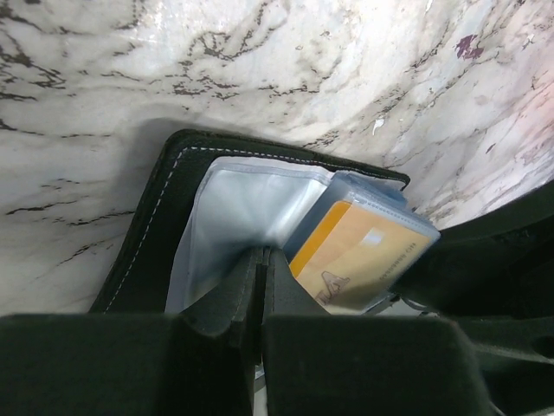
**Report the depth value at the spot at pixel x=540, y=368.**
14.1 cm

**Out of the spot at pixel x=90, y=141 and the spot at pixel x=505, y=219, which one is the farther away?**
the spot at pixel x=505, y=219

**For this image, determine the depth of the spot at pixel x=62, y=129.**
6.9 cm

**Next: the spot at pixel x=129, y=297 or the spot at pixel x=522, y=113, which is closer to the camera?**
the spot at pixel x=129, y=297

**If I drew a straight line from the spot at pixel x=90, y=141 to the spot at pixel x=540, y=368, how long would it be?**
18.4 cm

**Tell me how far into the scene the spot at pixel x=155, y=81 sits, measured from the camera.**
7.4 cm

